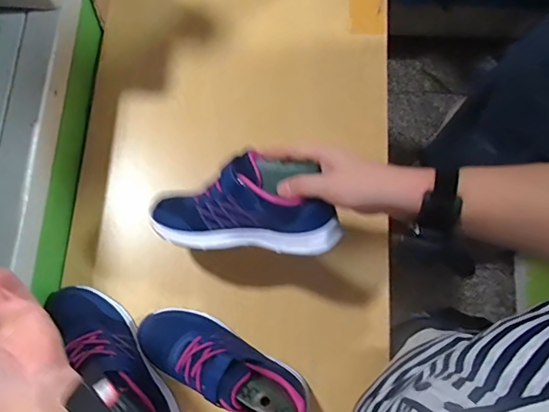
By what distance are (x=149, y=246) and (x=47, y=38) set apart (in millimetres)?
318

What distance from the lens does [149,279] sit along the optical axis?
643mm

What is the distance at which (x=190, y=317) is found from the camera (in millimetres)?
602

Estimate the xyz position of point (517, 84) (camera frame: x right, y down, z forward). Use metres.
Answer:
(0.330, -0.165, 0.623)

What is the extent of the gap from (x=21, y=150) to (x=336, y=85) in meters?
0.47

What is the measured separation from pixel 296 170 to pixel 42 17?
16.43 inches

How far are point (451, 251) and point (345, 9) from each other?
492 millimetres

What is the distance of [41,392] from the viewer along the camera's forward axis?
349 mm

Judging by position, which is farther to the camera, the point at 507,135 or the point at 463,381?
the point at 507,135

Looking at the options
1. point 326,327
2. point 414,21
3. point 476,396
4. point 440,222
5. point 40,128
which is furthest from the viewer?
point 414,21

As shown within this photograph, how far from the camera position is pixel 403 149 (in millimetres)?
1577

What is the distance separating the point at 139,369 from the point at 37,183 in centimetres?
27.4

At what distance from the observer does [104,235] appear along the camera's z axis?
65.3 cm

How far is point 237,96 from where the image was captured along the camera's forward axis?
73.3cm

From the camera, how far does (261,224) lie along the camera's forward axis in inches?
20.23

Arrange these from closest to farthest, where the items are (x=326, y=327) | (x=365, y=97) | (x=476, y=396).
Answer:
(x=476, y=396)
(x=326, y=327)
(x=365, y=97)

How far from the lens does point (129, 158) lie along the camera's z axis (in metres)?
0.69

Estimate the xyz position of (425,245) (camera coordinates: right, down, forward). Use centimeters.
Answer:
(15.5, 4.1, 46.8)

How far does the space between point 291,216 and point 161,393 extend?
297 mm

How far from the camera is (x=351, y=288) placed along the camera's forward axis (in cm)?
64.1

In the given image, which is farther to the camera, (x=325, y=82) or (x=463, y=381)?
(x=325, y=82)

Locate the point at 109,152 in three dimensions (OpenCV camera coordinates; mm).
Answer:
(-259, -84, 689)

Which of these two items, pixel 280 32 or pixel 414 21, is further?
pixel 414 21
